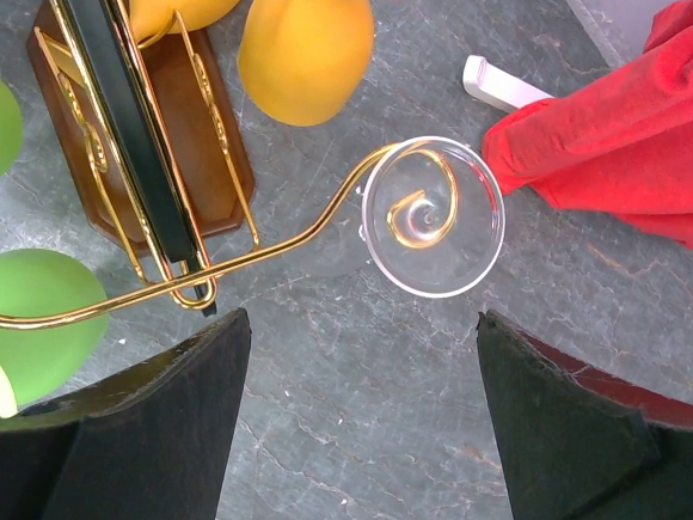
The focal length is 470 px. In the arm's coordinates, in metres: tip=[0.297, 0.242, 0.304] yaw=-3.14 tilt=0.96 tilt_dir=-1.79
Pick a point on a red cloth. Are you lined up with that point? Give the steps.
Red cloth: at (676, 154)
Going straight down, the gripper lands at: (268, 301)
Gap right in the picture: about 0.294 m
Gap up in the picture: about 0.117 m
Picture right, in the arm's axes = (cos(yaw), sin(yaw)) = (cos(-3.14), sin(-3.14)) = (-1.000, -0.002)
Picture up, in the arm's axes = (-sin(yaw), cos(yaw)) = (0.002, -1.000)
Move = gap right * picture right + gap up * picture up = 0.294 * (-1.000, -0.002) + 0.117 * (0.002, -1.000) = (-0.294, -0.118) m
Goal = tip + move = (0.297, 0.242) + (-0.294, -0.118) = (0.003, 0.124) m
Distance to move = sqrt((-0.294)^2 + (-0.118)^2) = 0.317 m
Lined up (within 0.02 m)? 0.317 >= 0.02, so no
